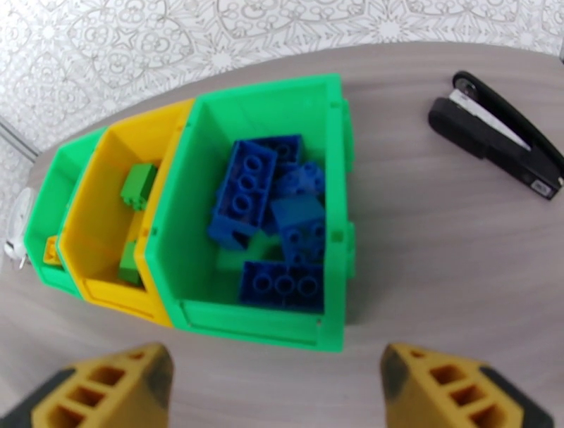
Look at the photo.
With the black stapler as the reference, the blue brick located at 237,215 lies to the left in the picture.
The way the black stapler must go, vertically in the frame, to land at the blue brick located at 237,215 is down.
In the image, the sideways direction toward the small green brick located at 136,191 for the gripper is left.
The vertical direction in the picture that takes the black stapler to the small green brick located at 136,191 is down.
